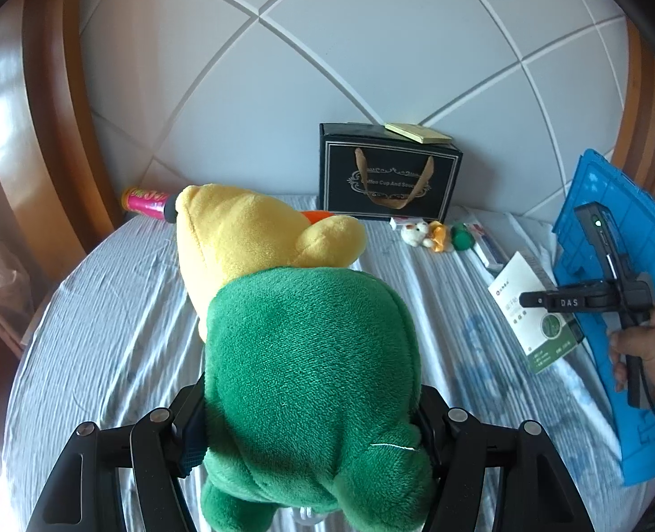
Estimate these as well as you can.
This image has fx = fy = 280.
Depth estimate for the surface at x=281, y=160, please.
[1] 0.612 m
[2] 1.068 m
[1]

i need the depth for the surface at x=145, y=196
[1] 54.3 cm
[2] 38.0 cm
[1]

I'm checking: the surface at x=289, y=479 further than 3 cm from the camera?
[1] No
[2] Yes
[2]

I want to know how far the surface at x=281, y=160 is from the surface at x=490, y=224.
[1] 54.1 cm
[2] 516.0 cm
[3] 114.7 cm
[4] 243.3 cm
[1]

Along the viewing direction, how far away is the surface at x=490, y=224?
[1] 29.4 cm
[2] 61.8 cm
[2]

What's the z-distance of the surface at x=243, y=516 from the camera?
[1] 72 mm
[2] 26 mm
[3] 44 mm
[1]

